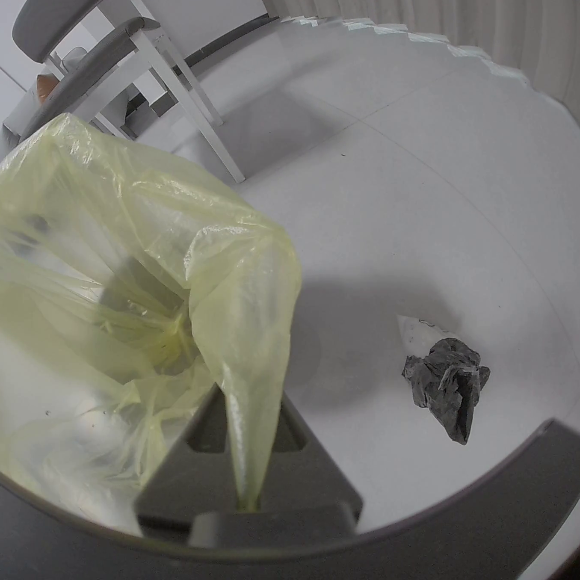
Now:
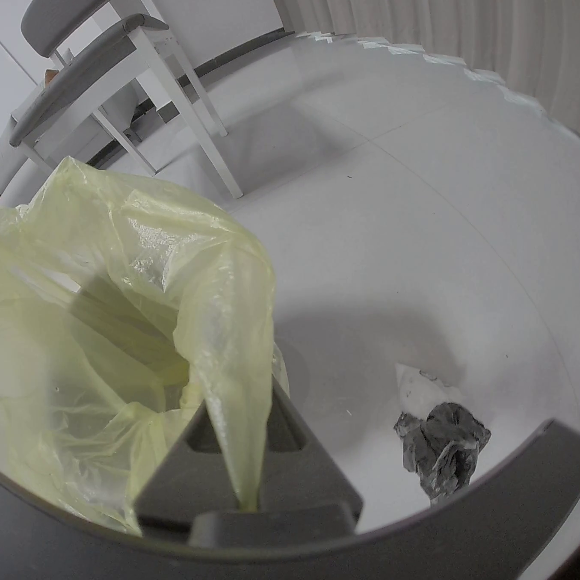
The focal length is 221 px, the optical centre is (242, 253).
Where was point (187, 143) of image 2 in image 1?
[183, 135]
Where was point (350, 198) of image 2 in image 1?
[345, 174]
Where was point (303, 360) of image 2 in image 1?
[314, 320]
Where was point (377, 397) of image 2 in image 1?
[382, 348]
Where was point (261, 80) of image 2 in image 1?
[250, 67]
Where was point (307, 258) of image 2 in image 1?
[310, 231]
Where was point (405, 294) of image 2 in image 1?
[400, 256]
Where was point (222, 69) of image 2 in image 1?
[211, 58]
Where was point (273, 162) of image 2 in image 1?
[271, 146]
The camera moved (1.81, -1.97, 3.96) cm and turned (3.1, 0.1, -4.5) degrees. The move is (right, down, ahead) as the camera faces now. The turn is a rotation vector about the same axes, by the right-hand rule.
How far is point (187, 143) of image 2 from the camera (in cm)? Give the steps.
In image 1: (183, 135)
Lens distortion: too large to triangulate
Depth by eye ≈ 87.5 cm
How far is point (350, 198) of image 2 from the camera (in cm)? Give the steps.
In image 1: (345, 174)
Lens distortion: too large to triangulate
Depth by eye ≈ 41.7 cm
